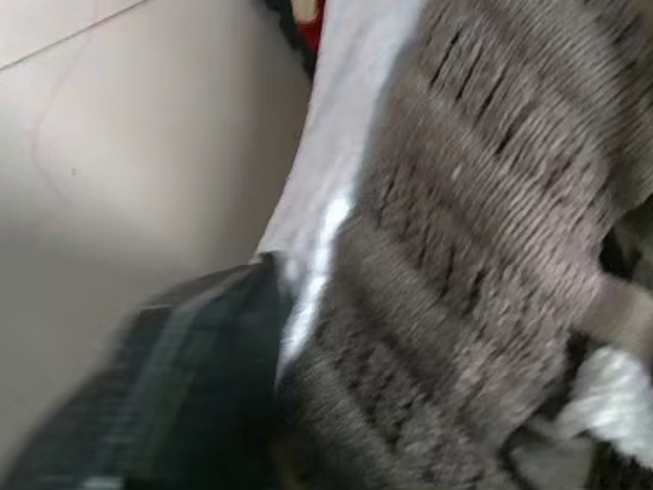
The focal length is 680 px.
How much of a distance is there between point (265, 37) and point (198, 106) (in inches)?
0.97

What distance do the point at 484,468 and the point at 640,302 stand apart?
2.7cm

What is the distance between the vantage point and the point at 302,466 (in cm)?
9.0

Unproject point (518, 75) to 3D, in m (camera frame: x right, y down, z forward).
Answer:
(0.024, -0.022, 0.084)

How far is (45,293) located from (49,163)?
0.99 inches

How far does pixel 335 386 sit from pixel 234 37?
0.093 meters

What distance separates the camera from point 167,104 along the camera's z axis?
142mm

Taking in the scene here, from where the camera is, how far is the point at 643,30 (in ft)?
0.258

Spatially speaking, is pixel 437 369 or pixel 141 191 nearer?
pixel 437 369

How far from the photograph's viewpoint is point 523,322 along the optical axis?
0.258 feet

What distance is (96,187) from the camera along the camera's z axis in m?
0.130

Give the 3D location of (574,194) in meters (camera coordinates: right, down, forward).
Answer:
(0.030, -0.006, 0.079)

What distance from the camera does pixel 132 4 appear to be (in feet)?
0.490

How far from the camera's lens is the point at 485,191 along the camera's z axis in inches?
3.24

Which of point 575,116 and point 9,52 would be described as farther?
point 9,52

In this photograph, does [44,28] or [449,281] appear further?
[44,28]

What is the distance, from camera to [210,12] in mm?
154

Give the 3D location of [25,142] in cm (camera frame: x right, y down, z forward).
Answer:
(-5.4, -1.9, 13.0)

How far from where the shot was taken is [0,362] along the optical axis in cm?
11.3

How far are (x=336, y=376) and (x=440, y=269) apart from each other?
19mm

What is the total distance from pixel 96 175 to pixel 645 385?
0.331 ft
